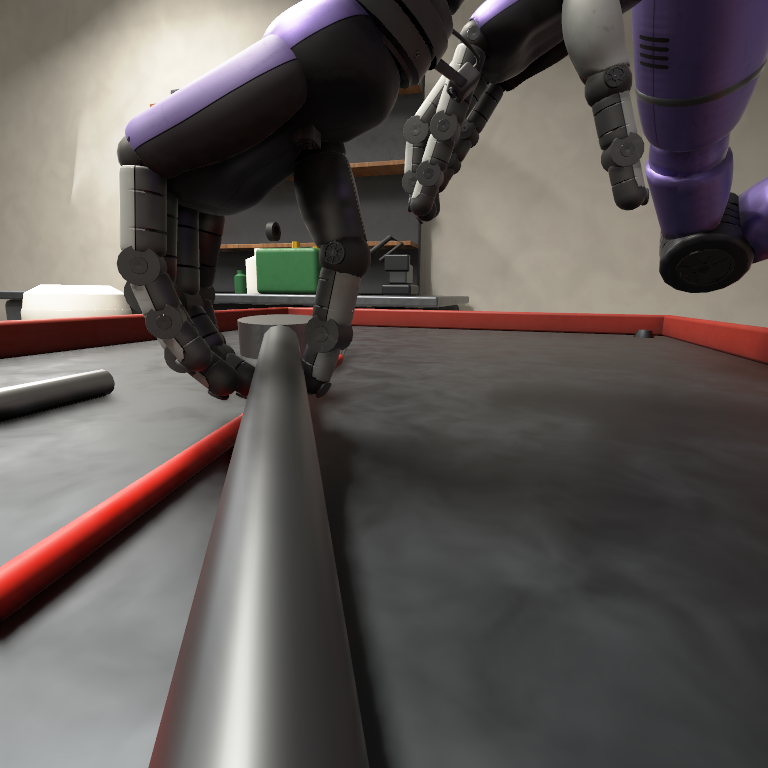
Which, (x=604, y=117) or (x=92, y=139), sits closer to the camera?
(x=604, y=117)

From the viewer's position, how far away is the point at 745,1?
43.6 centimetres

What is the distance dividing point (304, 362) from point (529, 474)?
0.186 m

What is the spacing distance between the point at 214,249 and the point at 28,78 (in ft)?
22.035

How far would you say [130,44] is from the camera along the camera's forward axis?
180.46 inches

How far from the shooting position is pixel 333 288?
34.4cm

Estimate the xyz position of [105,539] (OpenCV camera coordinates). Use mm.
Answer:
(-120, 67, 199)

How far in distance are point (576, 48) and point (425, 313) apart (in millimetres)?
1106

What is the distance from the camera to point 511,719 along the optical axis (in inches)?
4.82

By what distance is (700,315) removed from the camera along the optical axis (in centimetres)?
364.7

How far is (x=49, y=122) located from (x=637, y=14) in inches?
254.21

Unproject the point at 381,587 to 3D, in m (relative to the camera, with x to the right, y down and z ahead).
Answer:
(-0.001, 0.078, 0.177)

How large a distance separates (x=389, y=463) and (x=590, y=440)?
167mm

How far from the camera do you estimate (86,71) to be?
4.776 m

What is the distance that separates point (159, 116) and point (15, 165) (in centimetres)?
684.7

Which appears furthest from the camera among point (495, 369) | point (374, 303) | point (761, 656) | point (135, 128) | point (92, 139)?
point (92, 139)

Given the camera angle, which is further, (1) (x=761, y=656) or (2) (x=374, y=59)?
(2) (x=374, y=59)

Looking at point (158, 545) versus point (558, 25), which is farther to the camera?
point (558, 25)

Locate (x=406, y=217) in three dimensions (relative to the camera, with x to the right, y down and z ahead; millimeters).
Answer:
(190, -1403, 3887)

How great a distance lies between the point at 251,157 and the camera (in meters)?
0.309

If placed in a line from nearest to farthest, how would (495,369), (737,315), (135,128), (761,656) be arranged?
1. (761,656)
2. (135,128)
3. (495,369)
4. (737,315)

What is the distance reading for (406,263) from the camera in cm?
328.0

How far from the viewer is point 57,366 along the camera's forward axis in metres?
0.679
